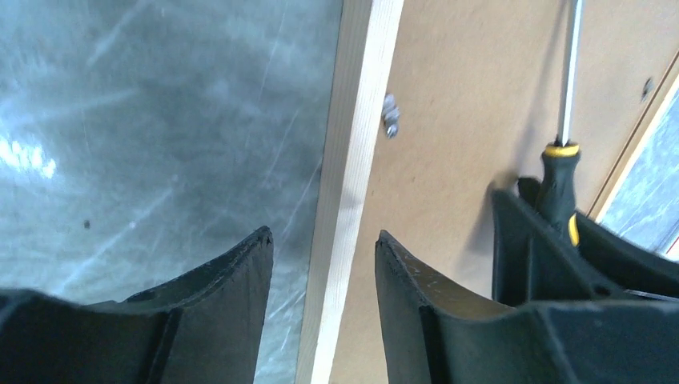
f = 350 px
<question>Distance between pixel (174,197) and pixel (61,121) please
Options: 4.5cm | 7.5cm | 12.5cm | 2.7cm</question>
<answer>4.5cm</answer>
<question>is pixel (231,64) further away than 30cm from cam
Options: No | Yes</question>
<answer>No</answer>
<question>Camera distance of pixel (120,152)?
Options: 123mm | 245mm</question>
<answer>123mm</answer>
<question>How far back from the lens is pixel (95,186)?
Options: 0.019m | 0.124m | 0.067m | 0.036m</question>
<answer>0.124m</answer>
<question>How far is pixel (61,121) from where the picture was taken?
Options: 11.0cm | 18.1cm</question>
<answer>11.0cm</answer>
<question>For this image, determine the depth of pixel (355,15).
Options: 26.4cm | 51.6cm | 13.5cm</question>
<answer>13.5cm</answer>
